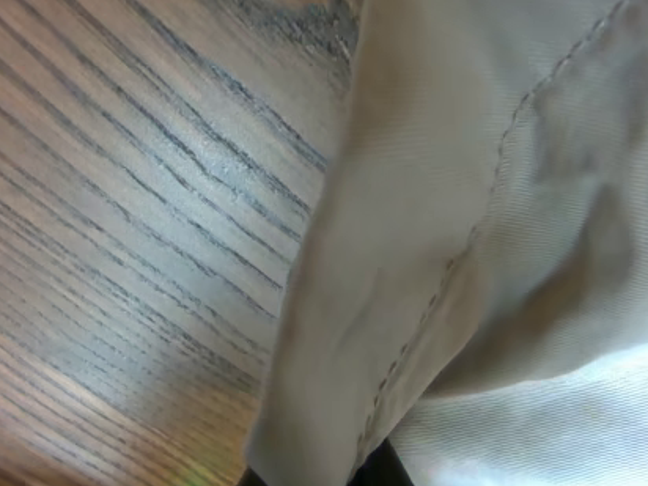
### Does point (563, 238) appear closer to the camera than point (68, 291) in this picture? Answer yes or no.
yes

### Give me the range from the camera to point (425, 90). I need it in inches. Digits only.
3.4

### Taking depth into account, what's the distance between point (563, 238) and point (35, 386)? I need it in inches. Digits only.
5.7

